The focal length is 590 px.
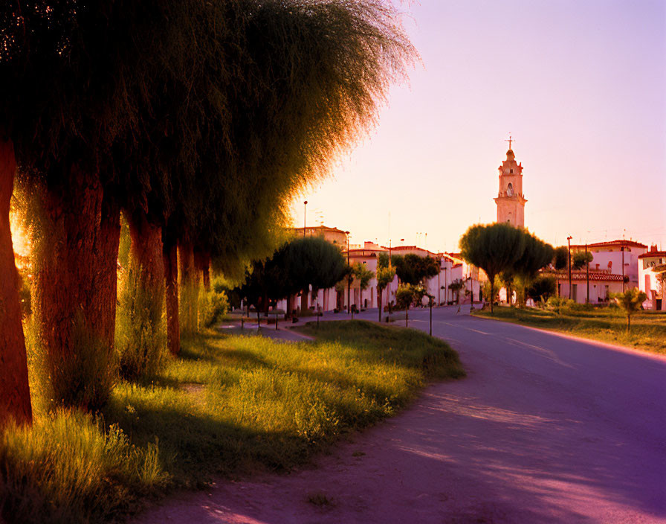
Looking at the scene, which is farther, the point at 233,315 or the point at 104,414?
the point at 233,315

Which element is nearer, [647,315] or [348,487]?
[348,487]

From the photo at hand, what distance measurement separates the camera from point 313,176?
9.35 m

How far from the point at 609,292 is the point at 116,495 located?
7276 cm

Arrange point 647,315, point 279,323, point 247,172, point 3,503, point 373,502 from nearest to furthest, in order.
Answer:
1. point 3,503
2. point 373,502
3. point 247,172
4. point 279,323
5. point 647,315

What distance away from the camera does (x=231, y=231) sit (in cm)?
1605

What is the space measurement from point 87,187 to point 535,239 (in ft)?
185

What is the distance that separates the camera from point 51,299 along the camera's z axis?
24.0 feet

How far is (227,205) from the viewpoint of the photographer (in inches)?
408

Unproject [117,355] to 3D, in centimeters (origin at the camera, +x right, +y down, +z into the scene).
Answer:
(-343, 149, 942)

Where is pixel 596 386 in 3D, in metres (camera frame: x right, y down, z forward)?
(6.32, 2.99, 14.20)

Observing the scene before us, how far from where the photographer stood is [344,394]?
32.3 feet

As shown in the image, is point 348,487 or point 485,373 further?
point 485,373

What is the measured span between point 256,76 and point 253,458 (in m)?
4.62

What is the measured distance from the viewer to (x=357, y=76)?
789cm

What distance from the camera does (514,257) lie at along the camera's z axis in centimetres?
5356

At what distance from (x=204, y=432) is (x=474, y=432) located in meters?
4.14

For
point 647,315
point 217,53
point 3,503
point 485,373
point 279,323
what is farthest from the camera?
point 647,315

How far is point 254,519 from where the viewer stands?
15.5 ft

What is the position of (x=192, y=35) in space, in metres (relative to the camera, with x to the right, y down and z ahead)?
(-1.41, -2.27, 5.93)

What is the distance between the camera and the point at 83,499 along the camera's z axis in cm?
428

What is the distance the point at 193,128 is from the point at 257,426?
147 inches

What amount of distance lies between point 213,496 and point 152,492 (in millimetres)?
553
